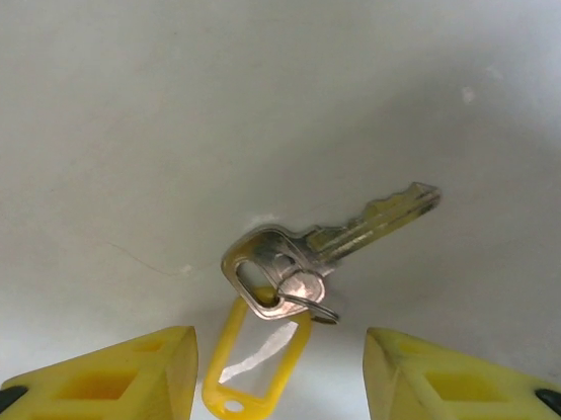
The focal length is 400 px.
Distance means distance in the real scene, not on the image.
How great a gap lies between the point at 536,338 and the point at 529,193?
0.048 m

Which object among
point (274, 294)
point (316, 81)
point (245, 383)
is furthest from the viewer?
point (245, 383)

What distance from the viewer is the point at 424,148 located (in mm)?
83

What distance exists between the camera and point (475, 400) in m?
0.073

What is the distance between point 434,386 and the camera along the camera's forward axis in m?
0.072

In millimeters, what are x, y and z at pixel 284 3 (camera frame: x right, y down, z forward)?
(1, -37, 70)

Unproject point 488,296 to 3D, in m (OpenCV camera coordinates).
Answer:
(0.054, 0.022, 0.103)

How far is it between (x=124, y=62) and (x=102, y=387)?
62 millimetres

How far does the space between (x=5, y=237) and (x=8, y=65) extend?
0.044 meters

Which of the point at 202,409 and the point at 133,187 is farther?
the point at 202,409

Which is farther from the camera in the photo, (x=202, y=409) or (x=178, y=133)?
(x=202, y=409)

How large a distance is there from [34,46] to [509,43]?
8.9cm

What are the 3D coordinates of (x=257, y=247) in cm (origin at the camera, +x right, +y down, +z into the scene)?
(-0.5, 0.9, 9.5)

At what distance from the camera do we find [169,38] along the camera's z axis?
0.074 meters

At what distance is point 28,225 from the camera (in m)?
0.096

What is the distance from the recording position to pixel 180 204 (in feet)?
0.301

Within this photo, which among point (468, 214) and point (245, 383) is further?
point (245, 383)

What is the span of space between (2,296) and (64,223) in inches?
1.33

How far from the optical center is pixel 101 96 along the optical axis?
7.9cm

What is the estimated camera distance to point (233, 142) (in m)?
0.084

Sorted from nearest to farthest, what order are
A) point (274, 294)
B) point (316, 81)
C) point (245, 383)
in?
point (316, 81), point (274, 294), point (245, 383)

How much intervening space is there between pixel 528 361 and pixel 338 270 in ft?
0.215

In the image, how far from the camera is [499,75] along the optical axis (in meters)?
0.075
